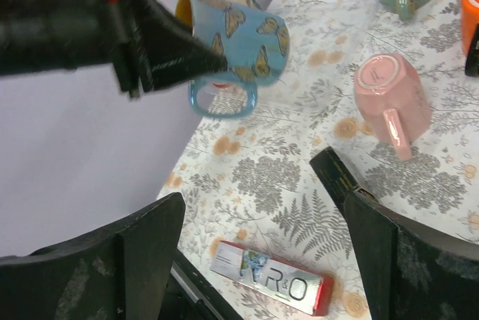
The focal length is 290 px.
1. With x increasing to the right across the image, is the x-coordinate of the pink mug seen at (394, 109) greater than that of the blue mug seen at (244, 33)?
Yes
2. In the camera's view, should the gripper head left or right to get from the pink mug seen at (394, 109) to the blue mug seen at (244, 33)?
Left
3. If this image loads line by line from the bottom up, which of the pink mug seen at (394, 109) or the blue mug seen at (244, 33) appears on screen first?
The pink mug
